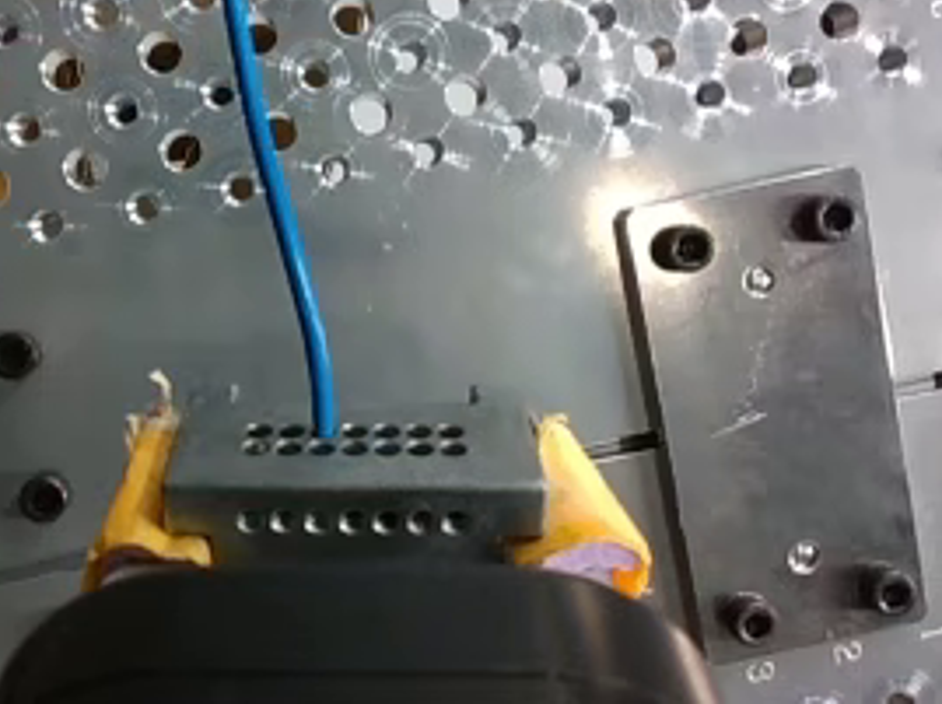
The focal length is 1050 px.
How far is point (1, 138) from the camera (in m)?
0.215
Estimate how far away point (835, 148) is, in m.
0.225
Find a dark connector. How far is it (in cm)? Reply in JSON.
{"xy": [362, 453], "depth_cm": 11.5}
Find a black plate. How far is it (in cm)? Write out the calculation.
Location: (779, 404)
Opposite edges: (735, 188), (816, 644)
Size in the image = √((816 − 735)² + (644 − 188)²) = 463 px
Physical size ≈ 10.0 cm
Depth = focal length × physical size / size in the image = 1050 × 10.0 / 463 = 22.7 cm
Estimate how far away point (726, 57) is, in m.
0.222
